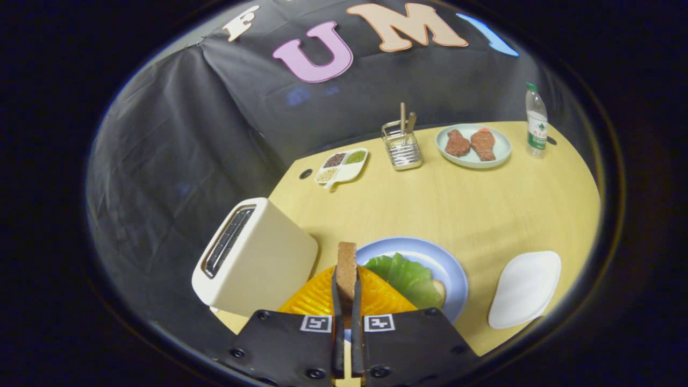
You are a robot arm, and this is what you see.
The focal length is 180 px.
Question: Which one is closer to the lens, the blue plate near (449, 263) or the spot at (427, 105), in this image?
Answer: The blue plate near (449, 263).

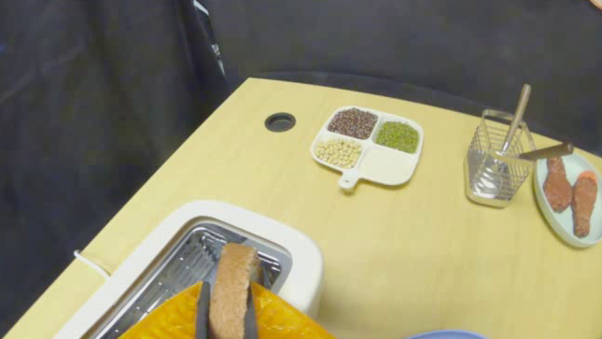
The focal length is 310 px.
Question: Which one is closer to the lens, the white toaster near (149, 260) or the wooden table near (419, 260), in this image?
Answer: The white toaster.

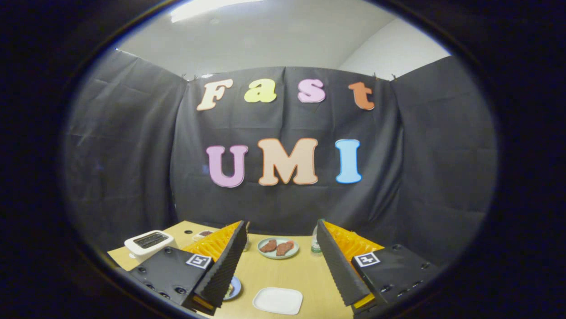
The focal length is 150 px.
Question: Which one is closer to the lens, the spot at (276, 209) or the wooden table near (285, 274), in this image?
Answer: The wooden table near (285, 274).

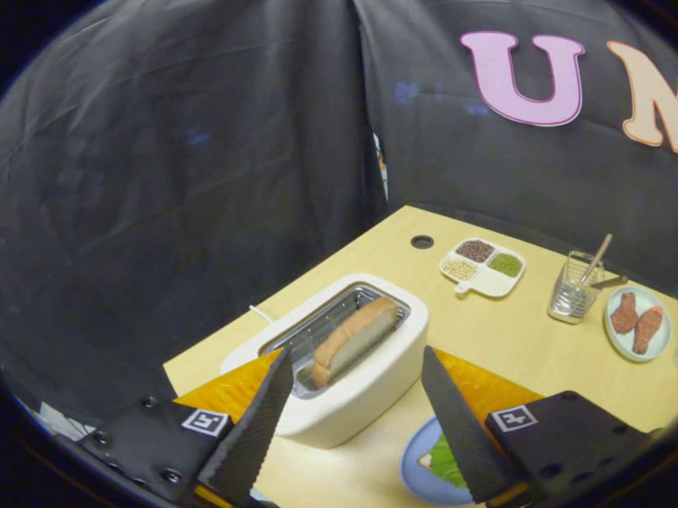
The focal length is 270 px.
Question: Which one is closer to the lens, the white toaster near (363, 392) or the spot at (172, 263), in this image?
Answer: The white toaster near (363, 392).

